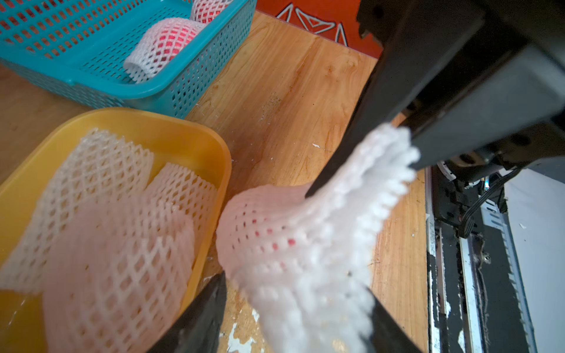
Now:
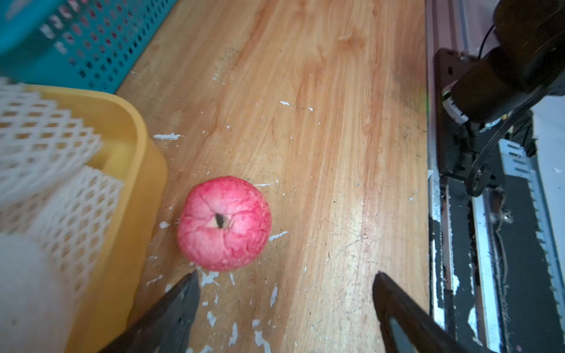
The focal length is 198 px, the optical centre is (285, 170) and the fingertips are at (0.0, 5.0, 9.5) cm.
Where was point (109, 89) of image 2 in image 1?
[182, 116]
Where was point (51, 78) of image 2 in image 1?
[160, 108]
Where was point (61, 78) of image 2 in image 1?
[164, 108]
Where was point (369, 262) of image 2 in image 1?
[381, 282]
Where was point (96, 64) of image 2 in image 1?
[183, 99]
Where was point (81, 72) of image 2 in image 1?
[174, 104]
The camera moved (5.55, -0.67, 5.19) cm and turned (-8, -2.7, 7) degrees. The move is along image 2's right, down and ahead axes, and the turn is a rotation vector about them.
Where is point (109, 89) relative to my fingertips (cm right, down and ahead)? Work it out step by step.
In image 1: (182, 116)
Lens distortion: small
Without the rotation = (182, 116) rotated by (8, 2.7, -7) degrees = (182, 100)
Disparity in x = 182 - 109 = 73 px
Pixels from centre = 182 - 285 = -103 px
Depth = (focal length * move right - pixels from centre * move ahead) / disparity = (198 * 5.55 - (-103) * 5.19) / 73 = (1098.9 - (-534.57)) / 73 = 1633.47 / 73 = 22.4 cm
Right of the camera ~ -20.0 cm
Down from the camera ~ -8.7 cm
From the fingertips = (right, down, depth) - fingertips = (-20.0, -8.7, 22.4) - (0.0, 5.0, 9.5) = (-20.0, -13.7, 12.9) cm
Is that point where the fingertips would close? no
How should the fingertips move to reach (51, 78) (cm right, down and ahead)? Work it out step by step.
In image 1: (160, 108)
Lens distortion: small
Without the rotation = (160, 108) rotated by (8, 2.7, -7) degrees = (159, 94)
Disparity in x = 159 - 51 = 108 px
Pixels from centre = 159 - 285 = -126 px
Depth = (focal length * move right - pixels from centre * move ahead) / disparity = (198 * 5.55 - (-126) * 5.19) / 108 = (1098.9 - (-653.94)) / 108 = 1752.84 / 108 = 16.2 cm
Right of the camera ~ -19.3 cm
Down from the camera ~ -7.1 cm
From the fingertips = (right, down, depth) - fingertips = (-19.3, -7.1, 16.2) - (0.0, 5.0, 9.5) = (-19.3, -12.1, 6.7) cm
Is that point where the fingertips would close? no
